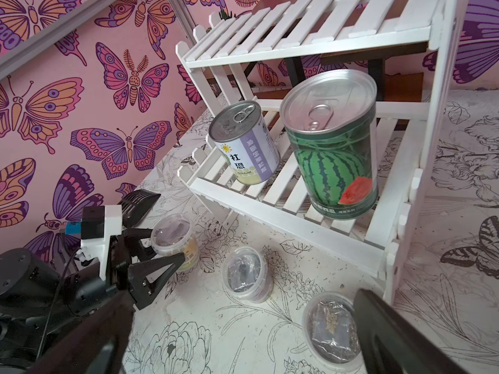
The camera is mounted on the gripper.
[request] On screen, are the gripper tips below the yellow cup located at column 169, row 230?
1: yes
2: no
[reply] 1
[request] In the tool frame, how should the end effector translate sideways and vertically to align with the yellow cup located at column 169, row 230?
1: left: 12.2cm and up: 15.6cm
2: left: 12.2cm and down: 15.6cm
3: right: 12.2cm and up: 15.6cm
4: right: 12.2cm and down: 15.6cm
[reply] 2
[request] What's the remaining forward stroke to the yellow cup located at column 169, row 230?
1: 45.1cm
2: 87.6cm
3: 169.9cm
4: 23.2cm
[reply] 4
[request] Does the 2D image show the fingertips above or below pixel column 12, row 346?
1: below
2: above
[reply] 2
